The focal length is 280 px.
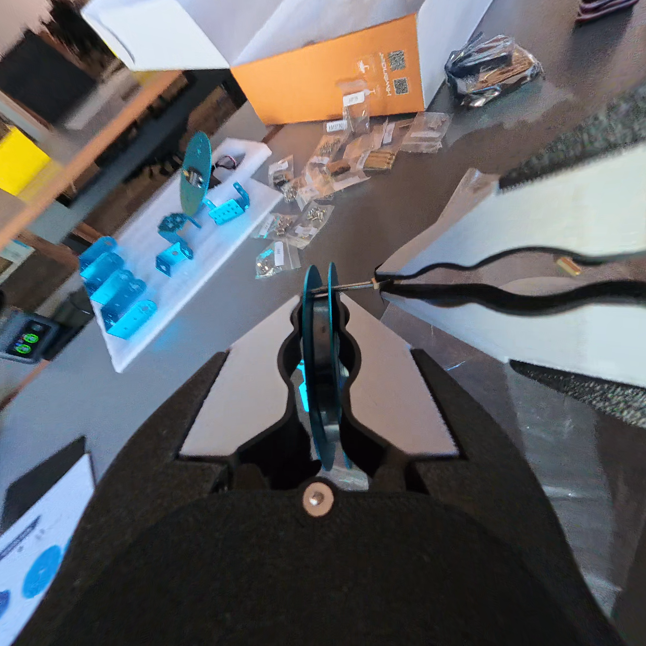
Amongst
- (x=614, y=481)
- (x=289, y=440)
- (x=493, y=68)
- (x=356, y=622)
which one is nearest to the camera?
(x=356, y=622)

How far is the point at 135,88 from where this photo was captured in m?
0.932

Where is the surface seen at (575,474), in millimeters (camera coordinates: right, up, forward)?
(142, -85, 156)

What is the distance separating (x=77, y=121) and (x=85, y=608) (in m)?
1.657

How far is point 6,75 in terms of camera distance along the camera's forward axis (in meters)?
1.320

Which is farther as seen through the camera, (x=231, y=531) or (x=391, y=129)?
(x=391, y=129)

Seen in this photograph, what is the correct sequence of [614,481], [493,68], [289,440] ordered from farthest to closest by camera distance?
[493,68] > [614,481] > [289,440]

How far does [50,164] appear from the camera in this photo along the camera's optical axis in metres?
0.967

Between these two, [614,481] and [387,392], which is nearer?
[387,392]

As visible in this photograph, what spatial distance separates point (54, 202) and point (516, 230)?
52.75 inches

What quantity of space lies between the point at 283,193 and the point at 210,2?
482 mm

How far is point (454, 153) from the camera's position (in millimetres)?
281

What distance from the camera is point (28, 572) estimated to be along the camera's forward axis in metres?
0.274

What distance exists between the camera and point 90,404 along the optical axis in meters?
0.349

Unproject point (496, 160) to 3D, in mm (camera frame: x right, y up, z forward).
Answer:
(162, 152, 258)

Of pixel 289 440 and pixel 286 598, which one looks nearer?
pixel 286 598

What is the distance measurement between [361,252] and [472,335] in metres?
0.187

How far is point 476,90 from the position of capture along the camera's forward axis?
276mm

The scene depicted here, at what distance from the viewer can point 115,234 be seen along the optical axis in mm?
526

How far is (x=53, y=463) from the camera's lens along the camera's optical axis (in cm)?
32.9

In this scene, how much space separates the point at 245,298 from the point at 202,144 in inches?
9.92

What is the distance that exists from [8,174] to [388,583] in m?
1.548

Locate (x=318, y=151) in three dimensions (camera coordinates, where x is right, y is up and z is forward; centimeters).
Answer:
(-0.7, 23.2, 37.2)
